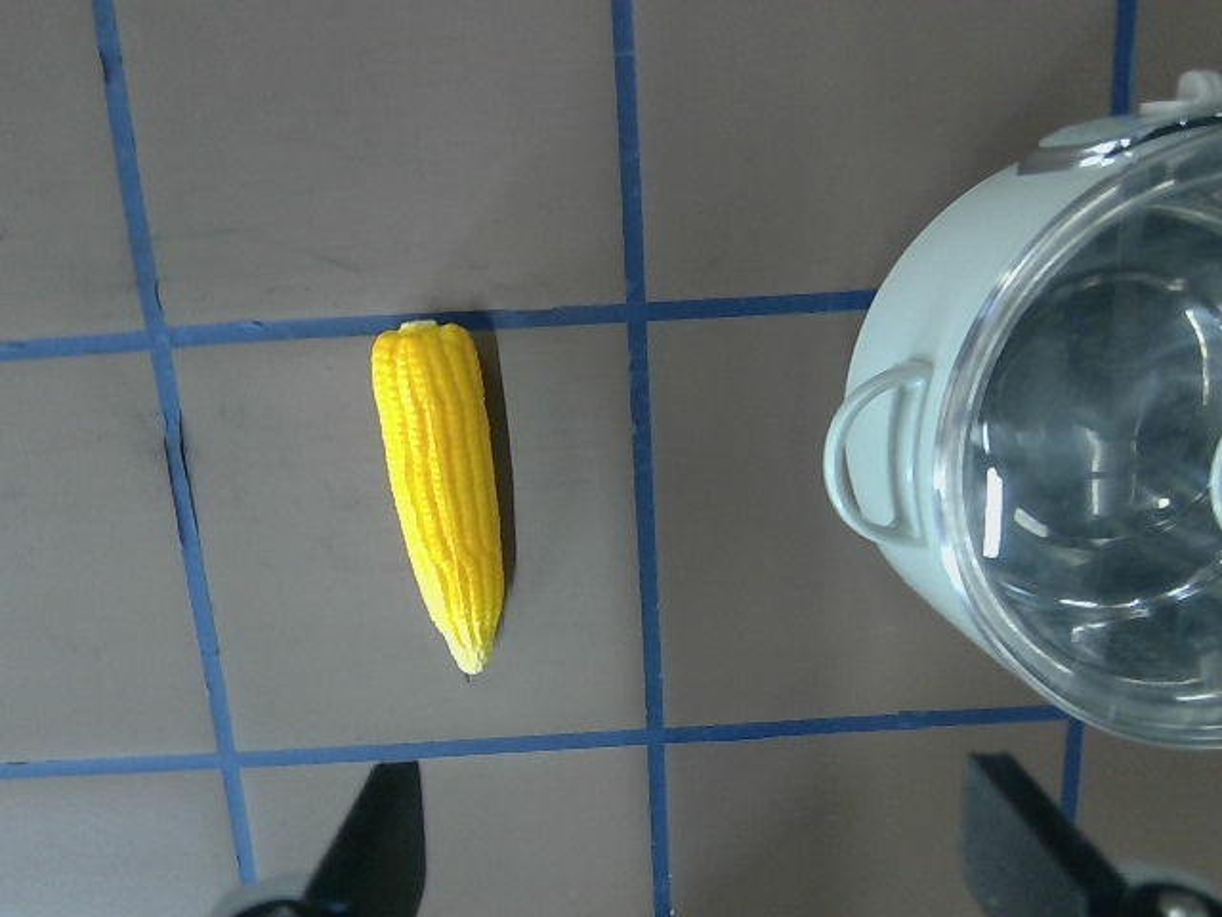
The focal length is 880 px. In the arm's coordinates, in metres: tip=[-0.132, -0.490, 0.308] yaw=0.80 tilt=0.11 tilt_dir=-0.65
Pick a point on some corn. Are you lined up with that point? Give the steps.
Corn: at (426, 363)
Where the gripper would land: (632, 446)
Gap right in the image ~ -0.095 m
Gap up in the image ~ 0.048 m
Image right, in the arm's axes = (cos(yaw), sin(yaw)) = (cos(0.80), sin(0.80)) = (0.697, 0.717)
Image up, in the arm's axes = (-sin(yaw), cos(yaw)) = (-0.717, 0.697)
Move = gap right * image right + gap up * image up = -0.095 * (0.697, 0.717) + 0.048 * (-0.717, 0.697) = (-0.101, -0.035) m
Target = tip + move = (-0.132, -0.490) + (-0.101, -0.035) = (-0.233, -0.525) m
Distance to move = sqrt((-0.101)**2 + (-0.035)**2) = 0.107 m
Lined up (within 0.02 m)? 0.107 >= 0.02, so no
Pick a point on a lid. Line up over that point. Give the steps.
Lid: at (1079, 430)
Where the gripper would land: (632, 446)
Gap right in the image ~ 0.211 m
Gap up in the image ~ 0.014 m
Image right, in the arm's axes = (cos(yaw), sin(yaw)) = (cos(0.80), sin(0.80)) = (0.697, 0.717)
Image up, in the arm's axes = (-sin(yaw), cos(yaw)) = (-0.717, 0.697)
Move = gap right * image right + gap up * image up = 0.211 * (0.697, 0.717) + 0.014 * (-0.717, 0.697) = (0.137, 0.161) m
Target = tip + move = (-0.132, -0.490) + (0.137, 0.161) = (0.005, -0.329) m
Distance to move = sqrt(0.137**2 + 0.161**2) = 0.211 m
Lined up before moving (within 0.02 m)? 0.211 >= 0.02, so no
